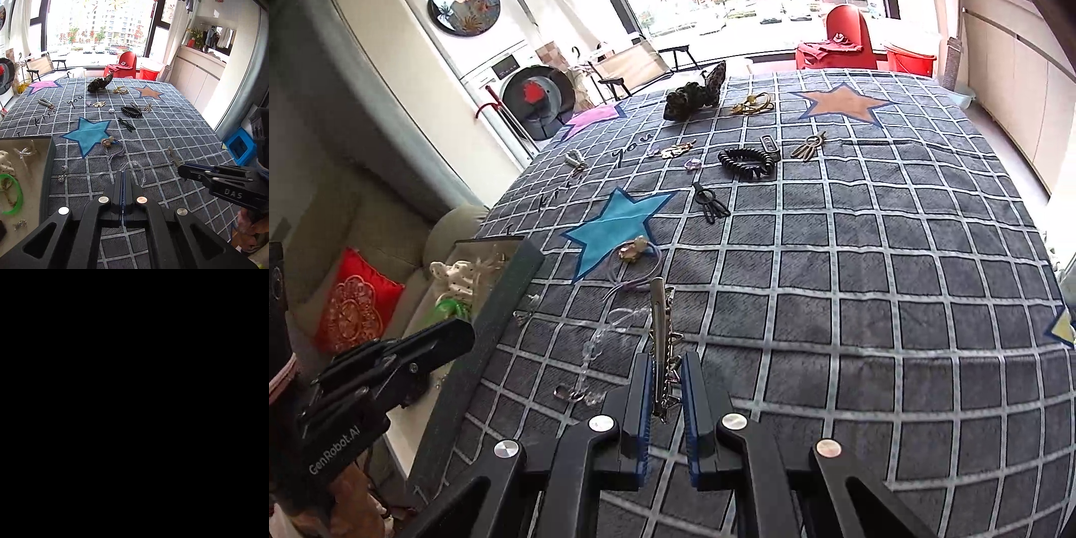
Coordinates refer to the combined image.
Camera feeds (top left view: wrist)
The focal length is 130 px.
So how far away from us is pixel (x=231, y=147) in this picture? No need to be exact. -> roughly 1098 millimetres
What's the 3D distance pixel (x=231, y=114) to pixel (x=61, y=50)? No need to be exact. -> roughly 2449 millimetres
what depth is the bedspread located at (x=164, y=134) at
No need to be exact. -> roughly 346 millimetres
